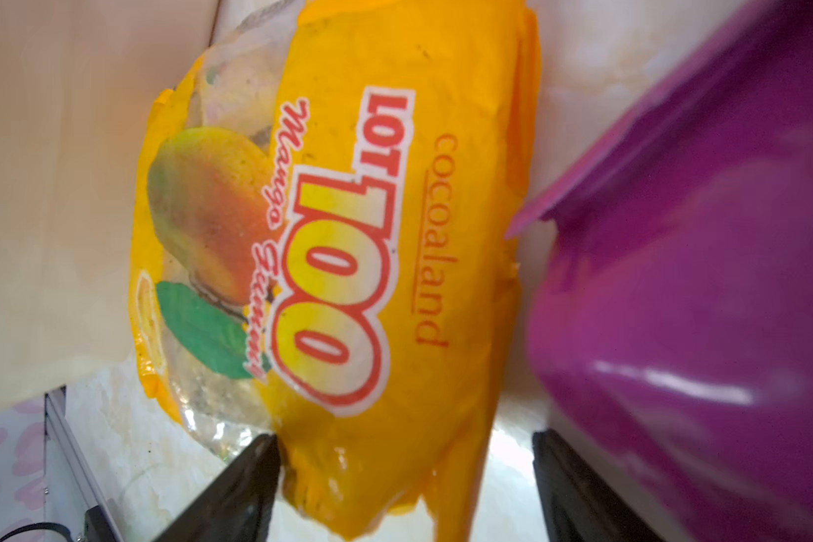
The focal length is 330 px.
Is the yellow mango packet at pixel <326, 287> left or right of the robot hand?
Left, judging by the image.
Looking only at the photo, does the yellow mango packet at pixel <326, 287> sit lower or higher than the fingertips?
In the photo, the yellow mango packet at pixel <326, 287> appears higher than the fingertips.
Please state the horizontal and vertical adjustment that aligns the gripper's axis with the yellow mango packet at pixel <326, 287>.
It's 0.7 in left and 1.8 in up in the gripper's frame.
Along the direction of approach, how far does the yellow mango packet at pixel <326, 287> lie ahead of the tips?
0.3 in ahead.
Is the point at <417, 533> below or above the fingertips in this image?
In the image, the point at <417, 533> is below the fingertips.
